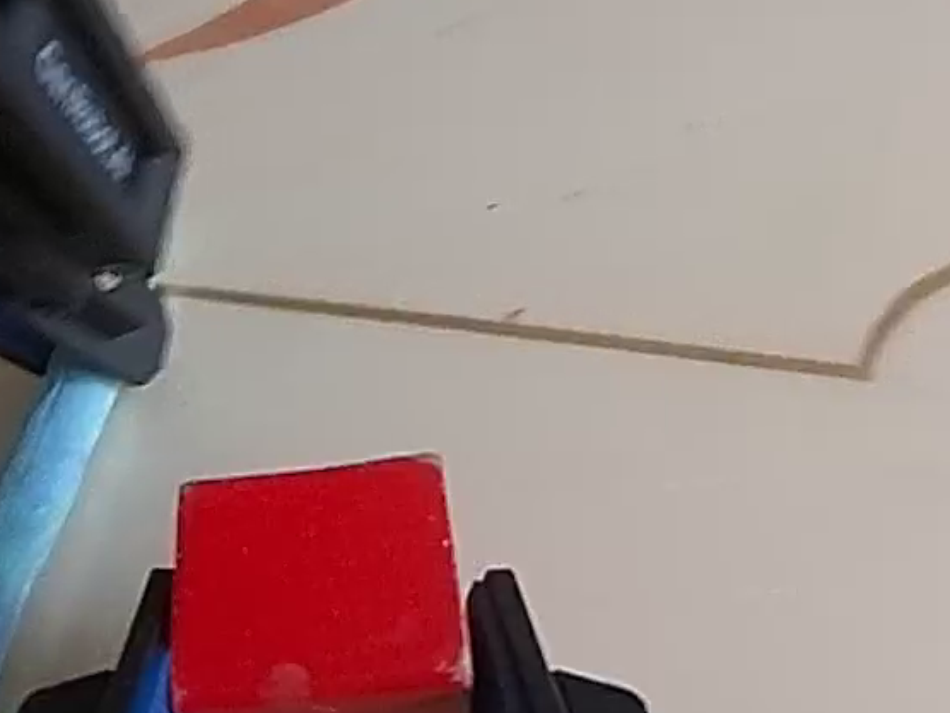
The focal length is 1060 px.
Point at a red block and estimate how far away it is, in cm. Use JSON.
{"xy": [322, 640], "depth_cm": 10.3}
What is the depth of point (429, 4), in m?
0.272
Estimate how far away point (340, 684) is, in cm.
10.0
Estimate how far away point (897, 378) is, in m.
0.168
